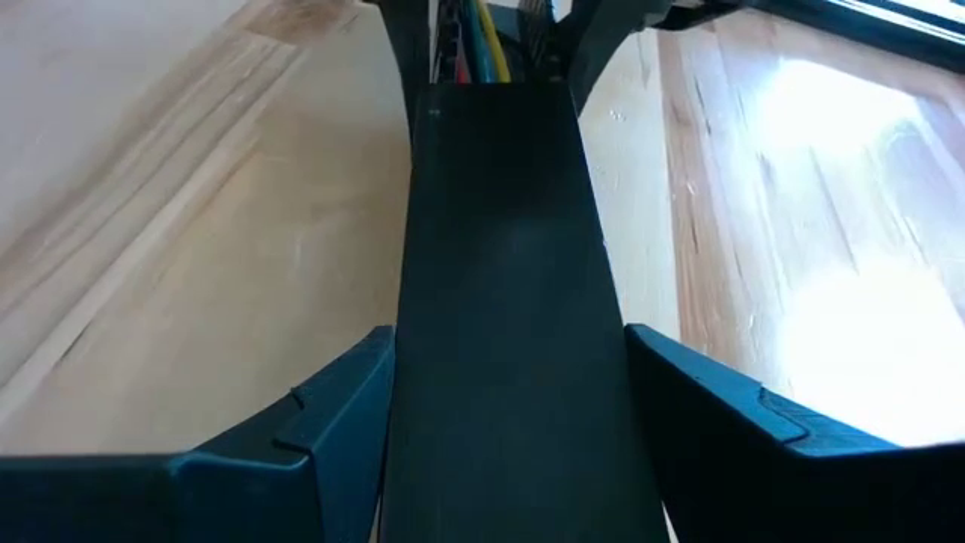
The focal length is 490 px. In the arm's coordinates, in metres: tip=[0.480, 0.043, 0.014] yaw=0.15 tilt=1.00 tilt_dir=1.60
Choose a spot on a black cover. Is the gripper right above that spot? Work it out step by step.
Black cover: pixel (505, 272)
Going straight down, the gripper lands at: (527, 353)
Offset right in the picture ≈ -0.007 m
Offset up in the picture ≈ 0.013 m
Picture right, in the arm's axes = (cos(yaw), sin(yaw)) = (cos(0.15), sin(0.15)) = (0.989, 0.149)
Picture up, in the arm's axes = (-sin(yaw), cos(yaw)) = (-0.149, 0.989)
Move = offset right × picture right + offset up × picture up = -0.007 × (0.989, 0.149) + 0.013 × (-0.149, 0.989) = (-0.009, 0.012) m
Target = tip + move = (0.480, 0.043) + (-0.009, 0.012) = (0.471, 0.055) m
Length of the move = √((-0.009)² + 0.012²) = 0.015 m
Lined up (within 0.02 m)? 0.015 < 0.02, so yes
